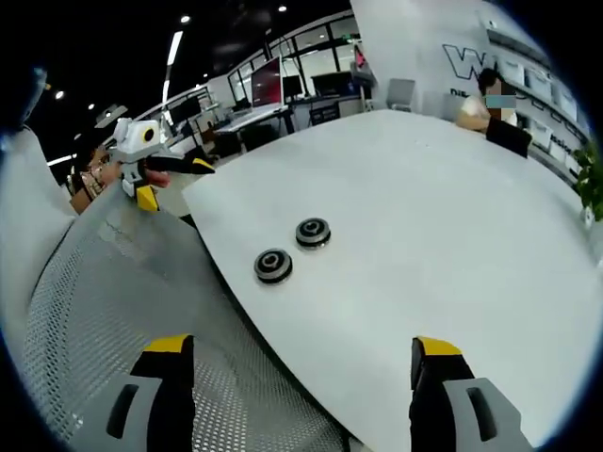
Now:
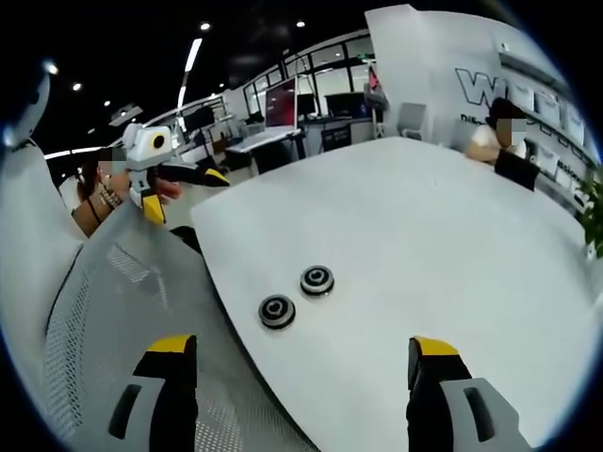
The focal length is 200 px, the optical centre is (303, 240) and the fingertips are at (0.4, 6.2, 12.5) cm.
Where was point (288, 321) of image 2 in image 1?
[285, 274]
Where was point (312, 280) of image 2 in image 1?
[307, 231]
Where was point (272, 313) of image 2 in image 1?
[268, 265]
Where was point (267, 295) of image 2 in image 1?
[262, 250]
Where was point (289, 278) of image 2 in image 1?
[284, 234]
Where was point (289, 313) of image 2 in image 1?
[285, 265]
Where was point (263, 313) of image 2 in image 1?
[258, 266]
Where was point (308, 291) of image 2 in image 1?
[304, 242]
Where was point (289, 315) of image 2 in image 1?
[286, 267]
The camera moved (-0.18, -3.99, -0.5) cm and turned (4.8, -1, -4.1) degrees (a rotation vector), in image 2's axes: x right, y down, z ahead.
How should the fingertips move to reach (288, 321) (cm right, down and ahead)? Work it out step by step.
Same point in image 1: (285, 274)
Lens distortion: too large to triangulate
Depth by eye ≈ 21.8 cm
Right of the camera ≈ -1.7 cm
Down from the camera ≈ 9.4 cm
From the fingertips = (right, down, depth) - fingertips = (-1.7, 9.4, 21.8) - (0.4, 6.2, 12.5) = (-2.1, 3.2, 9.3) cm
Between the fingers? no
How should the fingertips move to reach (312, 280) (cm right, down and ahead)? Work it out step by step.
Same point in image 1: (307, 231)
Lens distortion: small
Without the rotation = (307, 231) rotated by (-4.8, 1, 4.1) degrees = (311, 248)
Parallax in y = 248 - 280 = -32 px
Pixels from centre = 248 - 240 = 8 px
Depth = (focal length × move down - pixels from centre × move ahead) / parallax = (200 × (-3.99) - 8 × (-0.5)) / (-32) = (-798 - (-4)) / (-32) = -794 / (-32) = 24.8 cm
Right of the camera = (x - centre x) × depth / focal length = (312 - 303) × 24.8 / 200 = 1.1 cm
Down from the camera = (y - centre y) × depth / focal length = (280 - 240) × 24.8 / 200 = 5.0 cm
From the fingertips = (right, down, depth) - fingertips = (1.1, 5.0, 24.8) - (0.4, 6.2, 12.5) = (0.7, -1.2, 12.3) cm
Between the fingers? no
